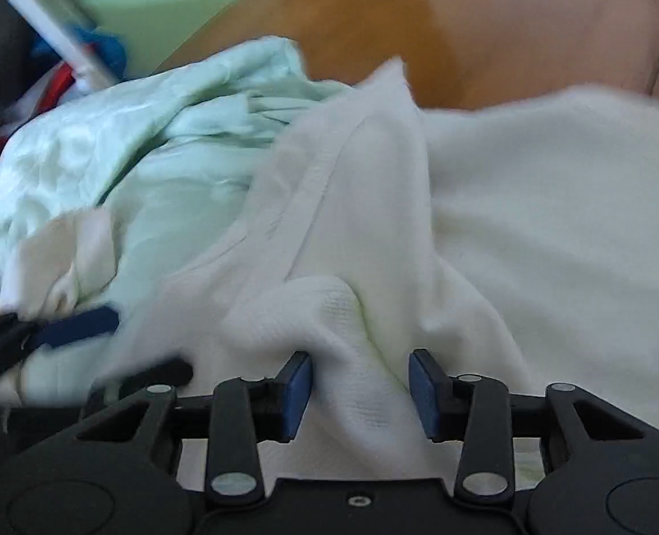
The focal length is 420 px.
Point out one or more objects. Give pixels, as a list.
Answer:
- mint cloth (164, 155)
- cream garment (593, 241)

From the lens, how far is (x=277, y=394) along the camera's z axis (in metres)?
0.101

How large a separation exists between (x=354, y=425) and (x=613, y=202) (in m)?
0.154

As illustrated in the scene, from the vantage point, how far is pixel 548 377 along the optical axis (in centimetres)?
13.9

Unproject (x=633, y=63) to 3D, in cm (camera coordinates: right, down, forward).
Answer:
(23.6, -16.2, 24.6)

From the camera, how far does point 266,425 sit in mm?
95

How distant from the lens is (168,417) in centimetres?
8.3

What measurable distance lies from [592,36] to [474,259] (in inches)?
11.13

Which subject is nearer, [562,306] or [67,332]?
[562,306]

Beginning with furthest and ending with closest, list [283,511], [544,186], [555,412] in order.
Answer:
[544,186]
[555,412]
[283,511]

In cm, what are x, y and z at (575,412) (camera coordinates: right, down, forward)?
(5.1, 3.0, 7.5)

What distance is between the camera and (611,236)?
0.526ft

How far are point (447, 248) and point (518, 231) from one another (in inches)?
1.28

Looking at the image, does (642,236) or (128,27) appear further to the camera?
(128,27)

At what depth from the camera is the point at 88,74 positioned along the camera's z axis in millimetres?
517

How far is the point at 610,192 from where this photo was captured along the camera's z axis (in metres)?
0.172

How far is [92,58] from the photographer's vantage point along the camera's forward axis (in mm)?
518
